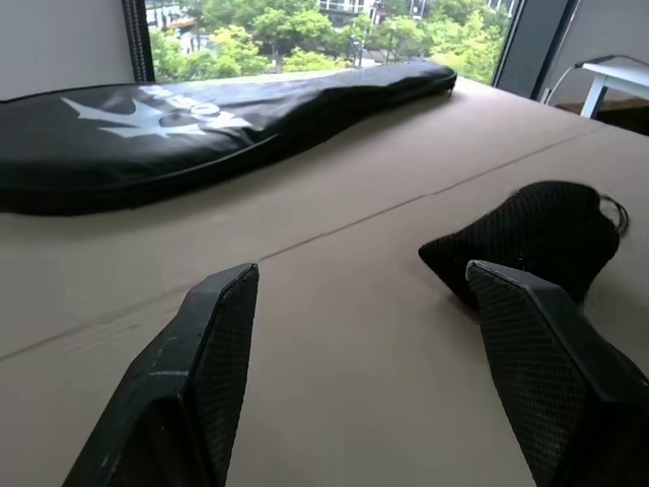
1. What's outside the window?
Green trees and part of a building.
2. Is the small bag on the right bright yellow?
No, it's black.
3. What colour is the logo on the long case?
The logo is white or silvery.
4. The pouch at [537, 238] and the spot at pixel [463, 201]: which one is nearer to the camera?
The pouch at [537, 238]
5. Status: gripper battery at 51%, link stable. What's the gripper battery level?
51%
